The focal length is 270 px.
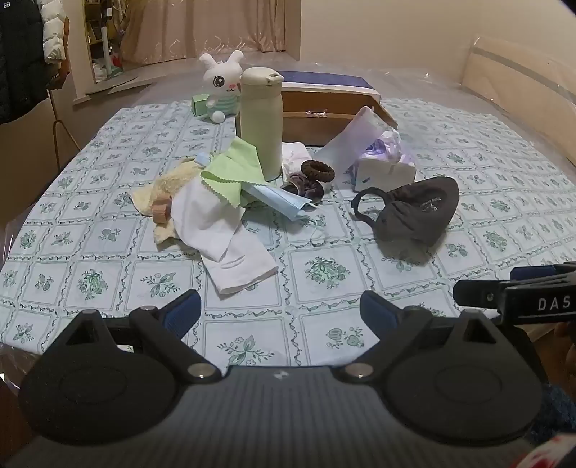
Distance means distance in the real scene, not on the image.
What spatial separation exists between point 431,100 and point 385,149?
805 mm

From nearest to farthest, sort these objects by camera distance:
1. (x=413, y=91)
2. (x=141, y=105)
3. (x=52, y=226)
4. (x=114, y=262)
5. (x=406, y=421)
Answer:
1. (x=406, y=421)
2. (x=114, y=262)
3. (x=52, y=226)
4. (x=141, y=105)
5. (x=413, y=91)

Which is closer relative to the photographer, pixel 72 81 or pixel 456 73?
pixel 72 81

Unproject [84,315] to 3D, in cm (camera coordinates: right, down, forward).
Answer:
(-7.1, 3.1, 7.4)

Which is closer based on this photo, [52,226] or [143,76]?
[52,226]

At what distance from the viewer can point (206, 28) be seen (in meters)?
1.669

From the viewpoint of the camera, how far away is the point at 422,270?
0.309 m

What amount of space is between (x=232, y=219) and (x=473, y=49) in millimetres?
2091

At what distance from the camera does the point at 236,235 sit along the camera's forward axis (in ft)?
1.149

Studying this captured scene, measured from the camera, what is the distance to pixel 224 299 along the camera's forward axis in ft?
0.939

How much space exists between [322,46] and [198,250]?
4.913 ft

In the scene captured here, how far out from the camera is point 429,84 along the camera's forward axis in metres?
1.159

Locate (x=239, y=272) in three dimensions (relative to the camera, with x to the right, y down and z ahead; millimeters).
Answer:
(-47, 51, 301)

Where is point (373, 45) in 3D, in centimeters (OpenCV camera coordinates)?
(56.8, -110.6, 128.4)

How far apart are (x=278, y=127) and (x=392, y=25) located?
150.3 centimetres

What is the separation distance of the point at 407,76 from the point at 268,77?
1336 millimetres

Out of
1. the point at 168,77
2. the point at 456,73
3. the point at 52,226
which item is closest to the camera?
the point at 52,226

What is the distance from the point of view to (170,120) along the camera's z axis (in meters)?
0.668

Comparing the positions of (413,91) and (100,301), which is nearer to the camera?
(100,301)

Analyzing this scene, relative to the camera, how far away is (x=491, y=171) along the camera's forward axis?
0.497 meters

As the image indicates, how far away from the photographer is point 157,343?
0.228ft

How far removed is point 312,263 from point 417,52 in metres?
1.760

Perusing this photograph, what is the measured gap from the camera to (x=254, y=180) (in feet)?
1.154
